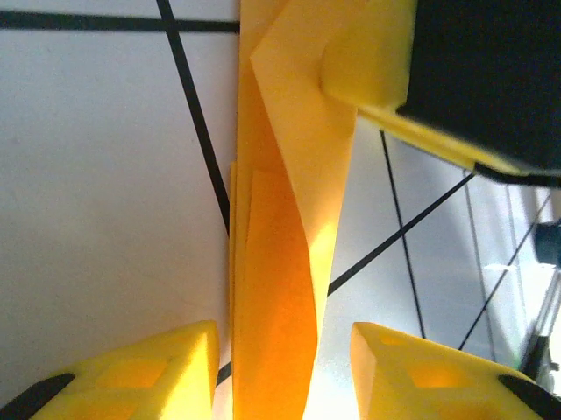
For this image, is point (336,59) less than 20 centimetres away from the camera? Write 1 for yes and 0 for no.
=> 1
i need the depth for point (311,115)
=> approximately 11.2 centimetres
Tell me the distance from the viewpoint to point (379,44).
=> approximately 8.4 centimetres
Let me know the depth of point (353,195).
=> approximately 15.3 centimetres
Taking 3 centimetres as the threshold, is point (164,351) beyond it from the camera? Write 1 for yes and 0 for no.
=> 1
